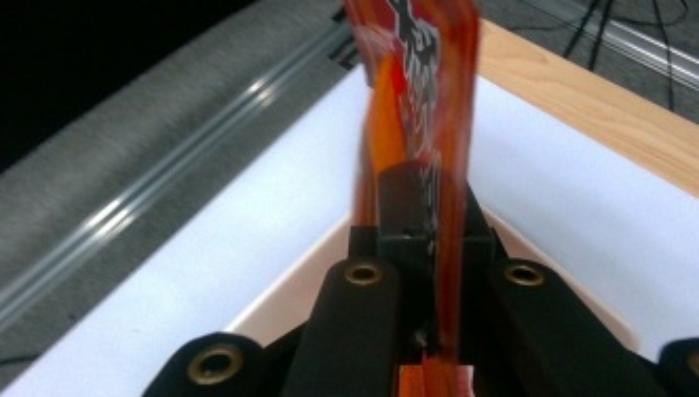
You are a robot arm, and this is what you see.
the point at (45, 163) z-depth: 1.264 metres
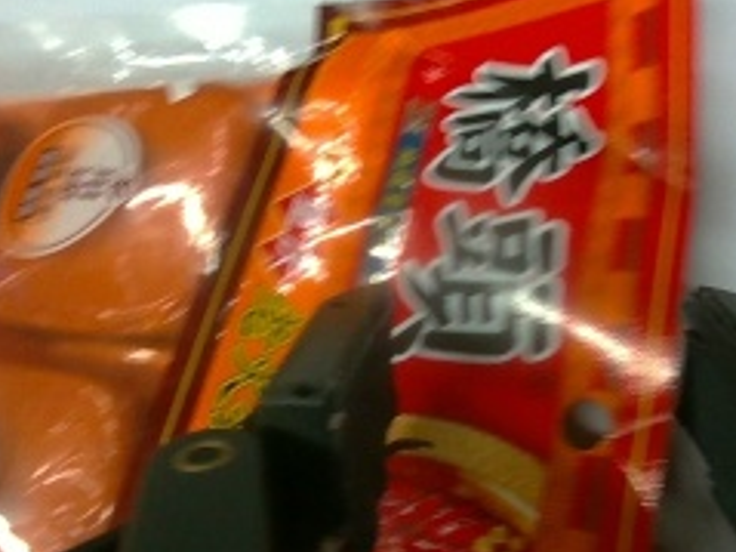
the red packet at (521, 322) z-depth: 0.109 metres
